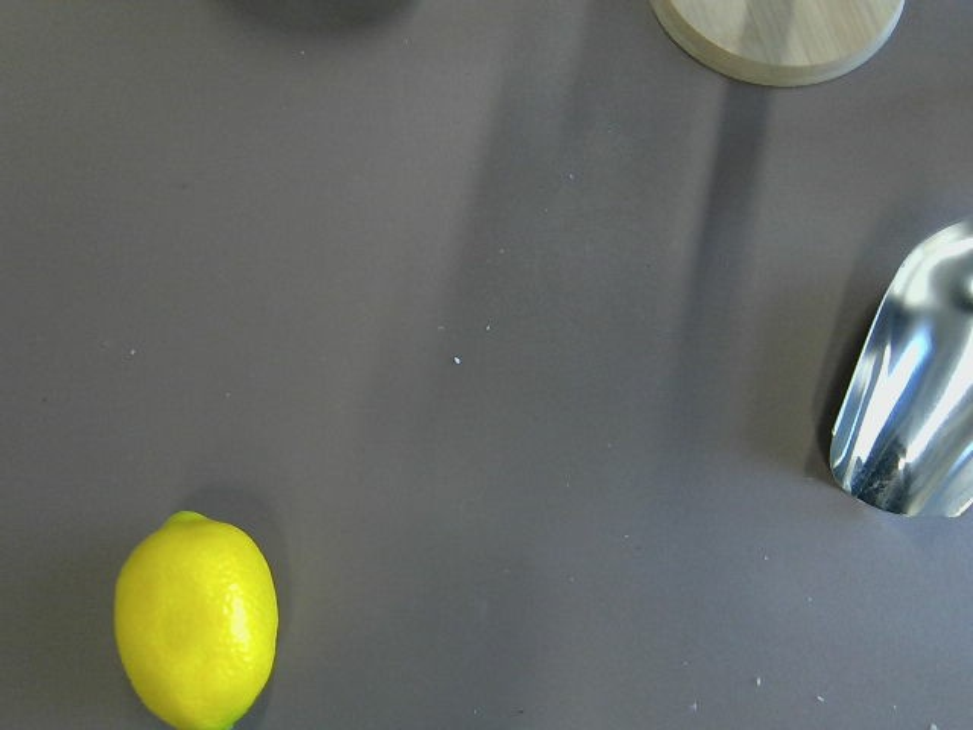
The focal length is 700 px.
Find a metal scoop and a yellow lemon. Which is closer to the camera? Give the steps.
Metal scoop: pixel (903, 426), depth ≈ 33.1 cm
Yellow lemon: pixel (193, 589), depth ≈ 28.3 cm
Comparison: 28.3 < 33.1
Closer to the camera: yellow lemon
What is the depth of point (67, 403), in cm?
35.5
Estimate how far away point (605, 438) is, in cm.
35.1
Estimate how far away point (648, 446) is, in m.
0.350
